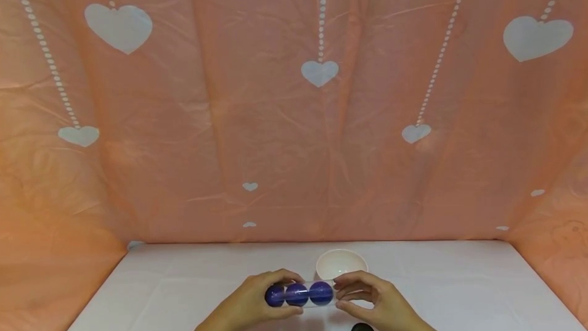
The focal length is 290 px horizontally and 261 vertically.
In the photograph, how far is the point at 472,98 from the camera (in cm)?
50.4

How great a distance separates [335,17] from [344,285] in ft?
1.614

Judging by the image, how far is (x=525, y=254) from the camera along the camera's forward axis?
0.717 meters

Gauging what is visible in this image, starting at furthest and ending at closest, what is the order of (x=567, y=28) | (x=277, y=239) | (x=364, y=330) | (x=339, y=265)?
(x=277, y=239) > (x=339, y=265) > (x=364, y=330) > (x=567, y=28)

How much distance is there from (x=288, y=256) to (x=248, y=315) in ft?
0.976

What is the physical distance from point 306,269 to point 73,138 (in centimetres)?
56.6

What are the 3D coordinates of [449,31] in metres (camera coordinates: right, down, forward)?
(0.243, -0.233, 0.441)

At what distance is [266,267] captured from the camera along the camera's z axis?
28.57 inches

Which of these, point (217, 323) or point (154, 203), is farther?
point (154, 203)

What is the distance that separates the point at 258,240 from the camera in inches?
30.66

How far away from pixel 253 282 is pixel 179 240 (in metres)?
0.344

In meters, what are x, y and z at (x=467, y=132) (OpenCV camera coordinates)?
(0.339, -0.073, 0.550)

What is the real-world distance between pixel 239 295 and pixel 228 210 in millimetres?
236

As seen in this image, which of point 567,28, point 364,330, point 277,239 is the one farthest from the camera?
point 277,239

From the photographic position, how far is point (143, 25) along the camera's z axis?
0.417 meters

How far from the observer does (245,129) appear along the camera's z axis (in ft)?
1.737

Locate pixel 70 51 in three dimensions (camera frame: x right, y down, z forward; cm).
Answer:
(-33.3, -19.0, 45.3)

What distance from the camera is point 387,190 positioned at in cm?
65.8

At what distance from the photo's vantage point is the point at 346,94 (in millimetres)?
492

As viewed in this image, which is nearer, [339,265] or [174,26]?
[174,26]

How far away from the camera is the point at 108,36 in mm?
429

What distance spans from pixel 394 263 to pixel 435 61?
1.679 ft

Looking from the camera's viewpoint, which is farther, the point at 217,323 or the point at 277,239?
the point at 277,239
